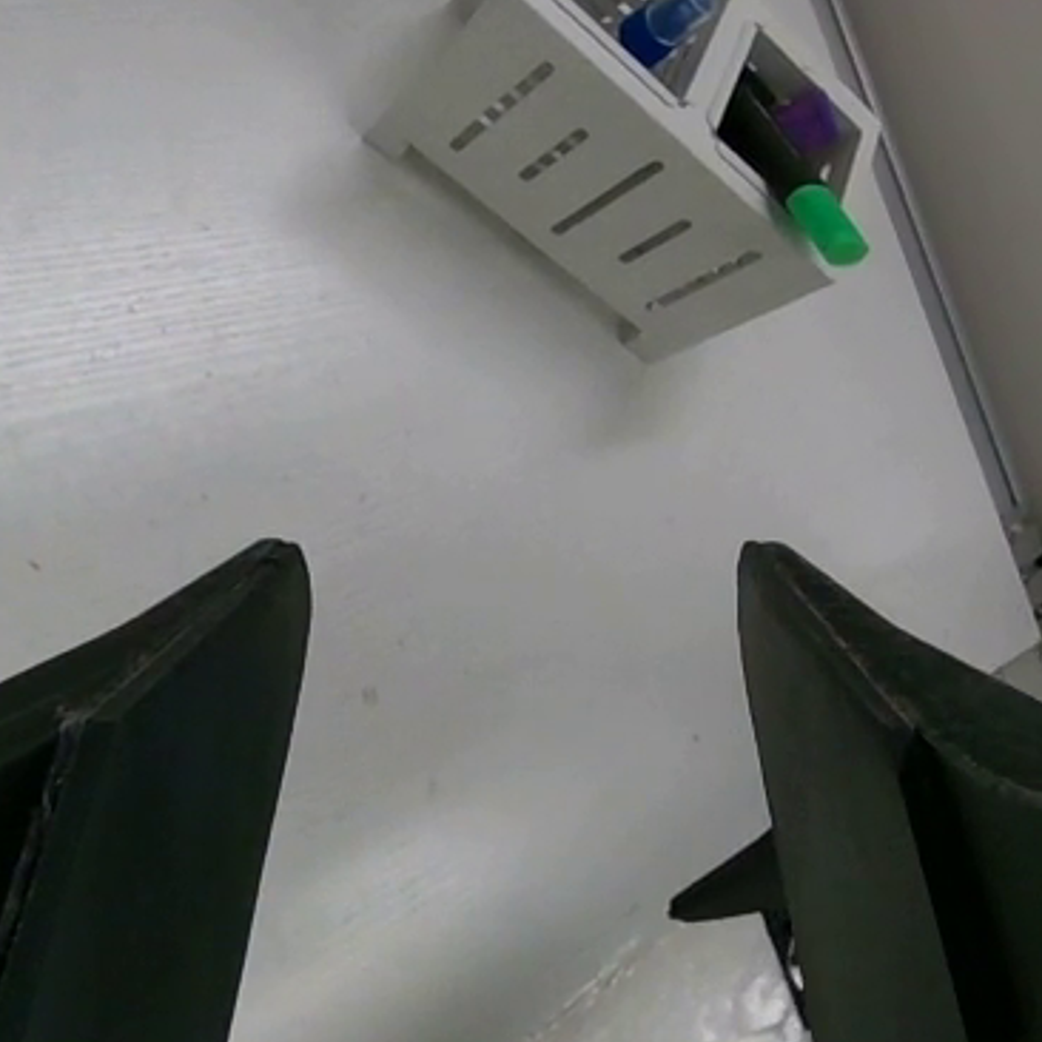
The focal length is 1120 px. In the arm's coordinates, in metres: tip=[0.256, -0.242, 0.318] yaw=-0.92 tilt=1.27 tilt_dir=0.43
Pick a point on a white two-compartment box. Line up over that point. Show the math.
White two-compartment box: at (596, 155)
Spot straight below the gripper: (48, 710)
Error right in the picture ≈ 0.174 m
Error up in the picture ≈ 0.236 m
Picture right, in the arm's axes = (cos(yaw), sin(yaw)) = (cos(-0.92), sin(-0.92)) = (0.606, -0.796)
Picture up, in the arm's axes = (-sin(yaw), cos(yaw)) = (0.796, 0.606)
Move = error right * picture right + error up * picture up = 0.174 * (0.606, -0.796) + 0.236 * (0.796, 0.606) = (0.293, 0.005) m
Goal = tip + move = (0.256, -0.242) + (0.293, 0.005) = (0.549, -0.237) m
Distance to move = sqrt(0.293^2 + 0.005^2) = 0.293 m
Lined up to begin with (within 0.02 m)? 0.293 >= 0.02, so no
